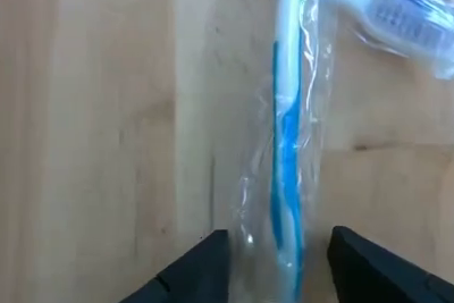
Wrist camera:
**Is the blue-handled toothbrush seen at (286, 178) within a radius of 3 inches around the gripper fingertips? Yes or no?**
Yes.

